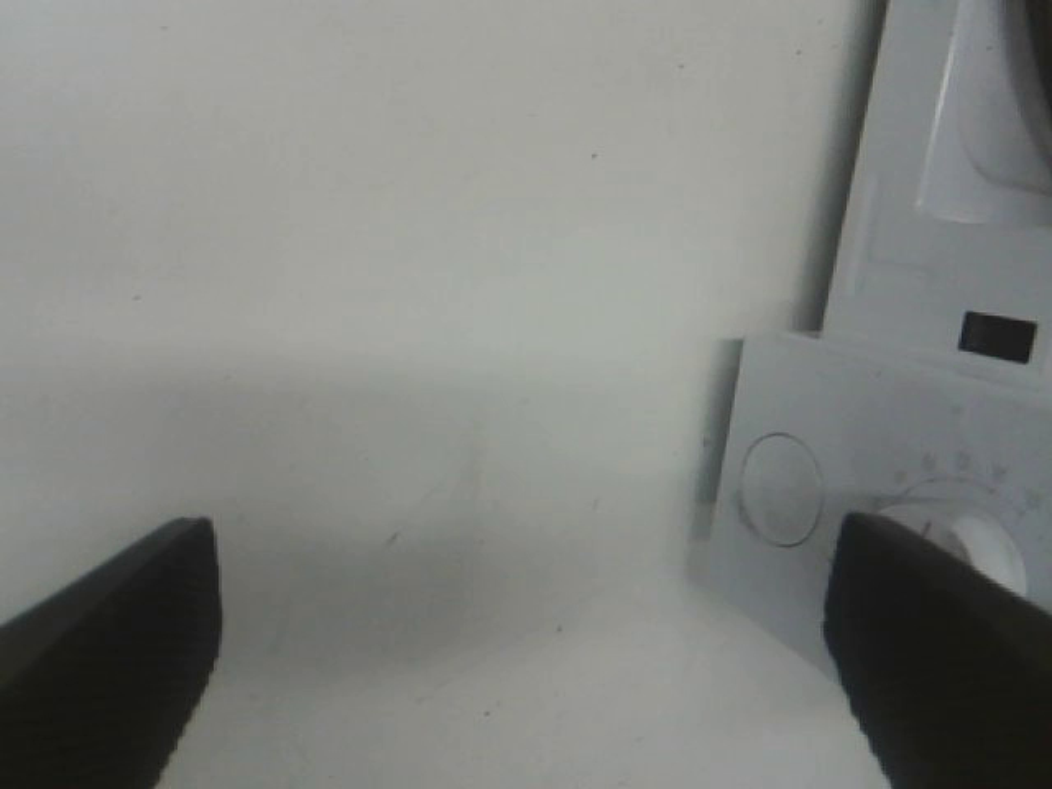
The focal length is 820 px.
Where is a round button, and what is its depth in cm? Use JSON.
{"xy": [783, 493], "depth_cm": 26.6}
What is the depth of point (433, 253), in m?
0.247
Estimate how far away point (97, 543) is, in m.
0.222
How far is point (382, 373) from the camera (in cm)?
24.8
